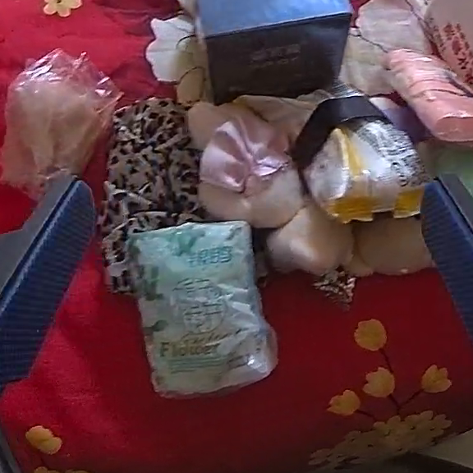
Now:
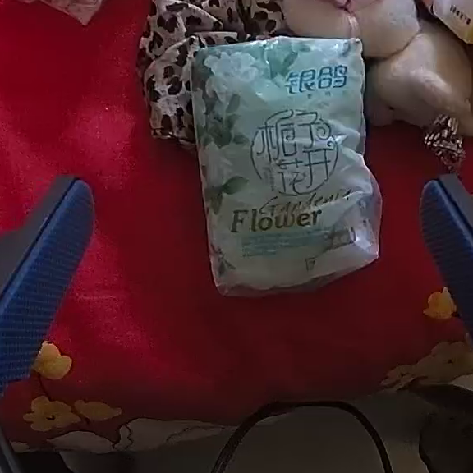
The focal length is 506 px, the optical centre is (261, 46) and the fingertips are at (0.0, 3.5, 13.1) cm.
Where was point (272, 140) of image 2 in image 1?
[181, 298]
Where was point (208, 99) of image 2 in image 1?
[139, 269]
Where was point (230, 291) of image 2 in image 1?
[166, 395]
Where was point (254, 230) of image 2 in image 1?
[175, 355]
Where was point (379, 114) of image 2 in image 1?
[278, 266]
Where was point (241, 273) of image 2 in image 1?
[171, 383]
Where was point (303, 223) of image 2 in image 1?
[207, 352]
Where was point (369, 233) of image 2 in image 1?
[263, 356]
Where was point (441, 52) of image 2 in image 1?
[317, 223]
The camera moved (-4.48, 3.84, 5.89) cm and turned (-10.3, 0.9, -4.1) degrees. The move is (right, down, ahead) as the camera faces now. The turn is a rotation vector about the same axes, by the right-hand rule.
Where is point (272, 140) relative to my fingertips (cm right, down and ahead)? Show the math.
Match in image 1: (181, 298)
Lens distortion: too large to triangulate
Depth ≈ 14.1 cm
Right of the camera = (x - centre x) * depth / focal length = (272 - 261) * 14.1 / 506 = 0.3 cm
Down from the camera = (y - centre y) * depth / focal length = (140 - 46) * 14.1 / 506 = 2.6 cm
From the fingertips = (right, down, depth) - fingertips = (0.3, 2.6, 14.1) - (0.0, 3.5, 13.1) = (0.3, -0.9, 1.0) cm
Between the fingers? maybe
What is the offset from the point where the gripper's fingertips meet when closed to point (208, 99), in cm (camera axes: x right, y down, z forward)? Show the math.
Match in image 1: (139, 269)
Lens distortion: too large to triangulate
Depth ≈ 14.9 cm
Right of the camera = (x - centre x) * depth / focal length = (208 - 261) * 14.9 / 506 = -1.6 cm
Down from the camera = (y - centre y) * depth / focal length = (99 - 46) * 14.9 / 506 = 1.6 cm
From the fingertips = (right, down, depth) - fingertips = (-1.6, 1.6, 14.9) - (0.0, 3.5, 13.1) = (-1.6, -1.9, 1.8) cm
Between the fingers? no
